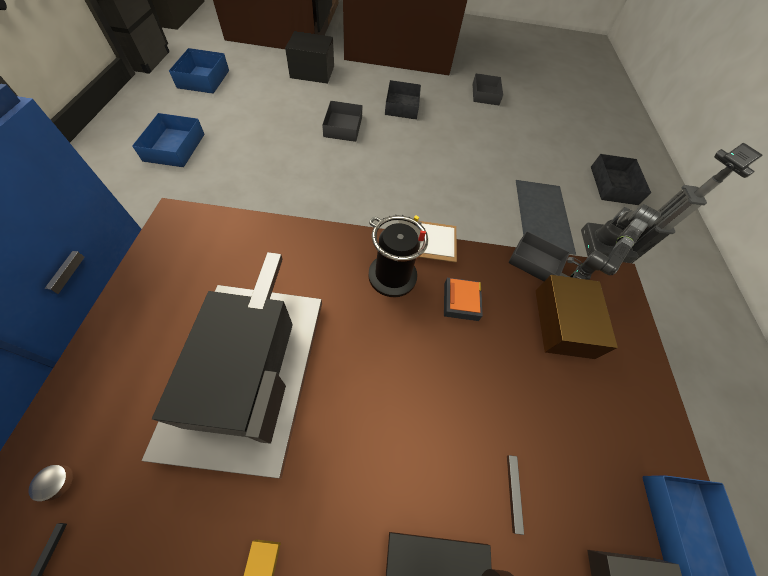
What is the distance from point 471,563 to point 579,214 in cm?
336.7

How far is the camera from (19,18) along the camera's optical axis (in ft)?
9.24

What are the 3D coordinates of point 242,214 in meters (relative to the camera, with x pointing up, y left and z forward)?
(0.422, 0.813, 1.885)

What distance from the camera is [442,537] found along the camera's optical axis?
1201mm

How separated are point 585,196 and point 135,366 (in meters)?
4.15

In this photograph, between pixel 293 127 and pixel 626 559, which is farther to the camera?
pixel 293 127

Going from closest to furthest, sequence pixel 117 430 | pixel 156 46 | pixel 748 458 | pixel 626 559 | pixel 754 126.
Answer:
pixel 626 559 < pixel 117 430 < pixel 748 458 < pixel 754 126 < pixel 156 46

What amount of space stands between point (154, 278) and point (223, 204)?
168.9 cm

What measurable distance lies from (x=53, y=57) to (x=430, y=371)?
4535 millimetres

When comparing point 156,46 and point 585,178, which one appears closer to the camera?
point 585,178

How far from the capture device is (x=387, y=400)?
1.43m

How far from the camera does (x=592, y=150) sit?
158.52 inches

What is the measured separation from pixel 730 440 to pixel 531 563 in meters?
2.32

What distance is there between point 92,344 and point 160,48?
4.56 metres

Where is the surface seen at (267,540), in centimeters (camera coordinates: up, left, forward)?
(-88.8, 41.0, 115.5)

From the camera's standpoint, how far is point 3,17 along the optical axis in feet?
8.87

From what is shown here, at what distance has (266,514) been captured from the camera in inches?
46.92

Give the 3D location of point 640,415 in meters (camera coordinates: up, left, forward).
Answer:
(-0.579, -1.164, 1.490)

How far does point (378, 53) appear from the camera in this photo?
4.50 m

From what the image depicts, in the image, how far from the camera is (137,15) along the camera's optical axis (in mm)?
3767

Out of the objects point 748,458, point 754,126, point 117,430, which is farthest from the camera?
point 754,126

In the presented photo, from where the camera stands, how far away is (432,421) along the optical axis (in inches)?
55.18

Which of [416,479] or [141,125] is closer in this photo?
[416,479]
